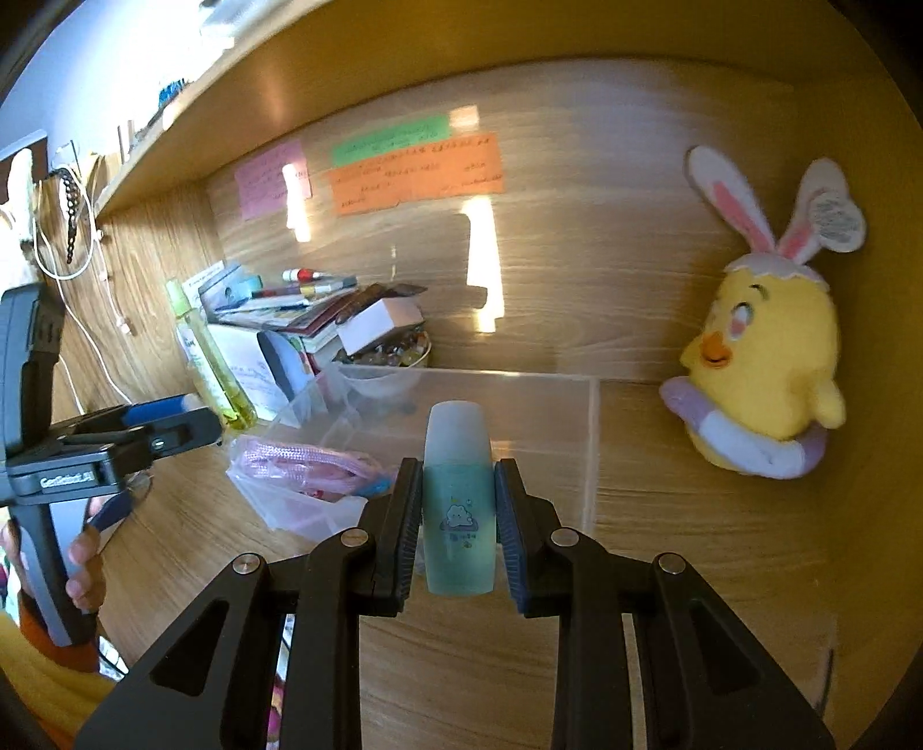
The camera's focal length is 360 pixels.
the frosted cap @ <456, 431>, width
Give it in mm. Digits only.

22

What's the spatial distance between the frosted cap @ <456, 431> and the yellow plush chick @ <761, 360>? Give it in mm. Digits only.

209

Which is closer to the camera if you compare the frosted cap @ <456, 431> and the yellow plush chick @ <761, 360>?

frosted cap

